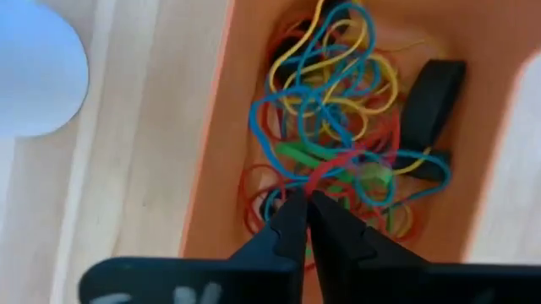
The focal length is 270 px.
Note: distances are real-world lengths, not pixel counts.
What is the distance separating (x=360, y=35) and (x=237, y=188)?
121mm

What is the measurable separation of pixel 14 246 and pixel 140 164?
0.12 meters

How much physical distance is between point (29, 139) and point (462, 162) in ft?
0.99

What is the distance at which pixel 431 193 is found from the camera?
0.17 m

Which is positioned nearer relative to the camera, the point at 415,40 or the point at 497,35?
the point at 497,35

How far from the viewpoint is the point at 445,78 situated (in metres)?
0.16

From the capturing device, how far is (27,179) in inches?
8.34

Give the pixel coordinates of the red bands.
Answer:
[319,169]

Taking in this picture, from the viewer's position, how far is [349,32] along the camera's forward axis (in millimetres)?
165

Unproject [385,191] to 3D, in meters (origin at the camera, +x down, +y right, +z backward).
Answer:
(0.022, 0.069, -0.167)

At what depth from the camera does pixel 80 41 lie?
0.20 m

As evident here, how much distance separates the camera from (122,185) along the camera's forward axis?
0.21m

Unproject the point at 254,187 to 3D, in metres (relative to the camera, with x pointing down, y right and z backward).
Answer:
(0.021, -0.013, -0.183)

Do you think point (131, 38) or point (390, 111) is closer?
point (390, 111)

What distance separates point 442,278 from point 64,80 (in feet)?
0.76

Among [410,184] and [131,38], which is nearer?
[410,184]

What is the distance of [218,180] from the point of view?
0.470 feet

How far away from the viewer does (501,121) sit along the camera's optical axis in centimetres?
13.6
